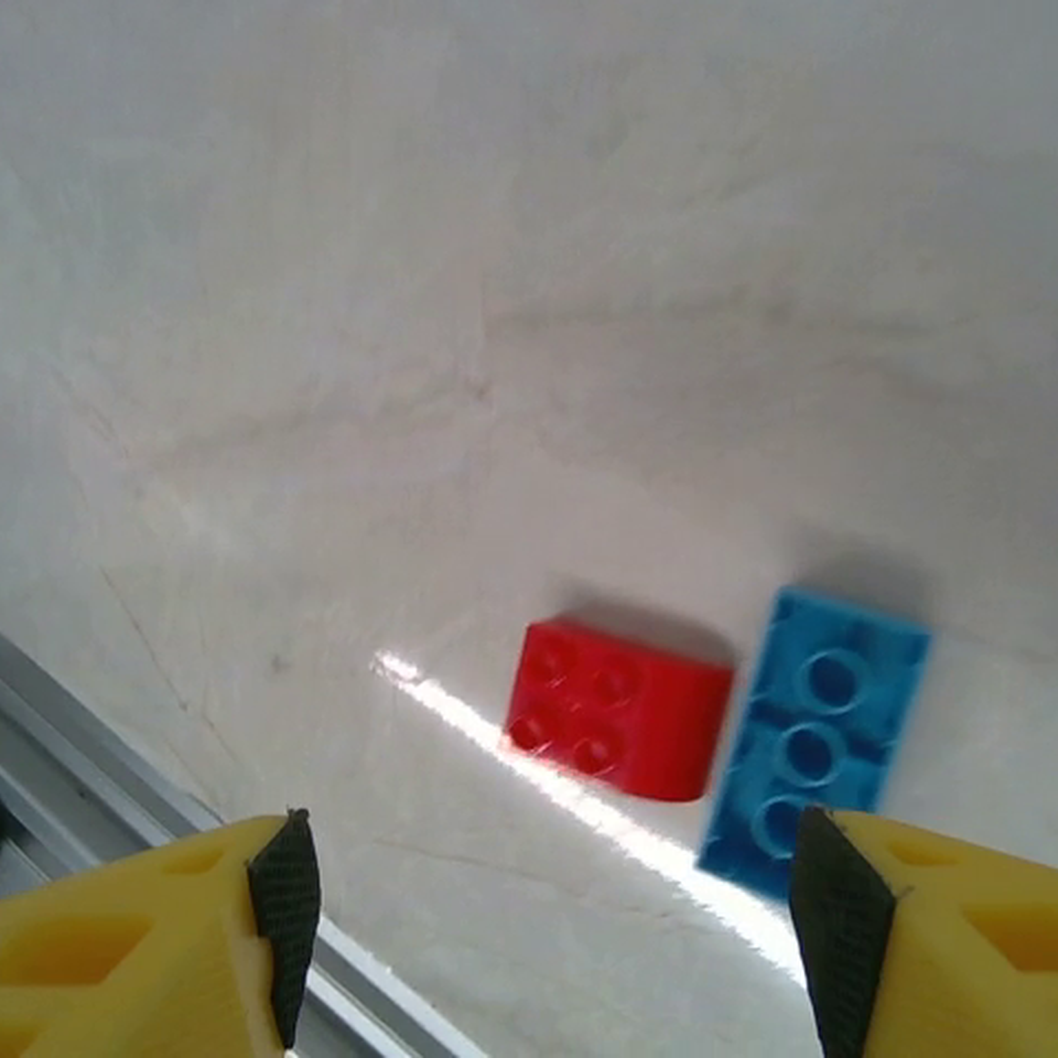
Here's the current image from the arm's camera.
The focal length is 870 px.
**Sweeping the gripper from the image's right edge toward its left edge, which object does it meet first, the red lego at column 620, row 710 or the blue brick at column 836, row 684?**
the blue brick

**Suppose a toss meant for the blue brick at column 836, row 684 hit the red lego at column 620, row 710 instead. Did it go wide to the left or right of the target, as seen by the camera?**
left

